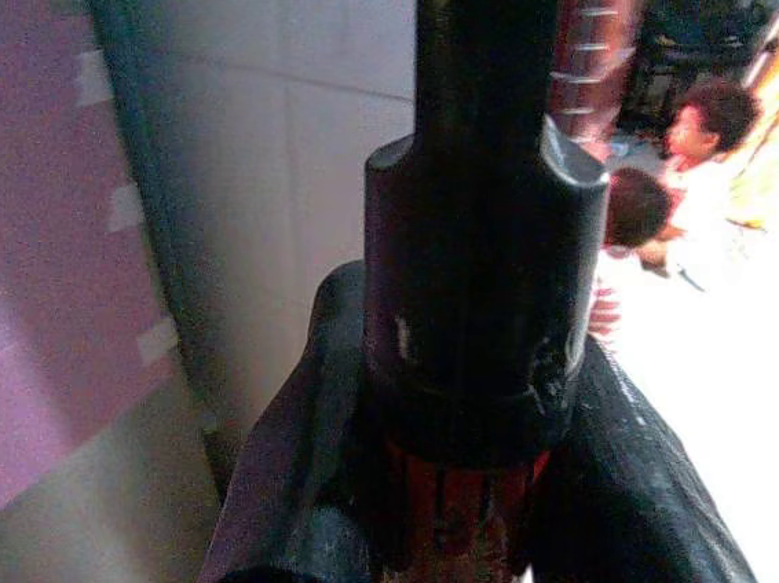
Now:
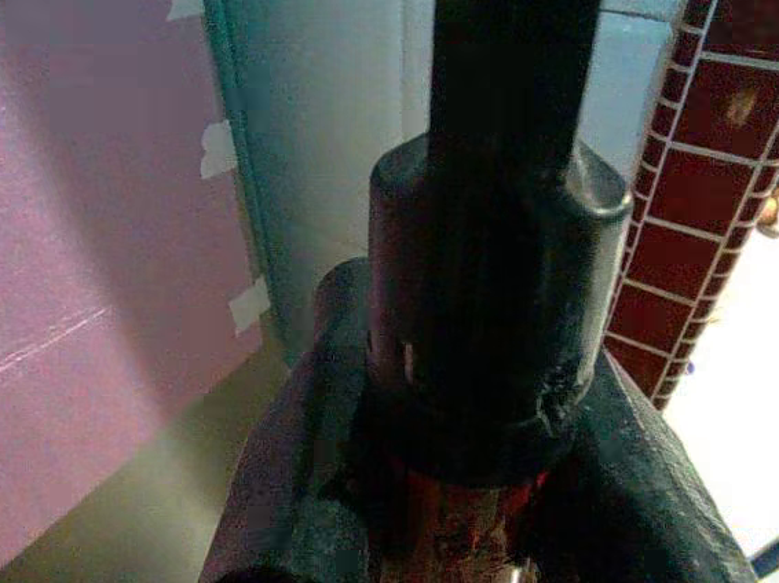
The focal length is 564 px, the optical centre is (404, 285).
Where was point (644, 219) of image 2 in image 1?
hidden
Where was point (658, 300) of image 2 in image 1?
hidden
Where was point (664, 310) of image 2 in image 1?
hidden
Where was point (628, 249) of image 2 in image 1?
hidden
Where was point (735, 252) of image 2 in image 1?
hidden
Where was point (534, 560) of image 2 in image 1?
on the gripper
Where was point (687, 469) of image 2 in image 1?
on the gripper
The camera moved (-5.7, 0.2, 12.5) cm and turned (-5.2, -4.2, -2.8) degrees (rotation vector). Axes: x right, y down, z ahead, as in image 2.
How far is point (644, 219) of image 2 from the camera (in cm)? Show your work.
In image 1: hidden, so can't triangulate
Depth ≈ 33.5 cm
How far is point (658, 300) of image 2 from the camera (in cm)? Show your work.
In image 1: hidden, so can't triangulate
Depth ≈ 35.7 cm
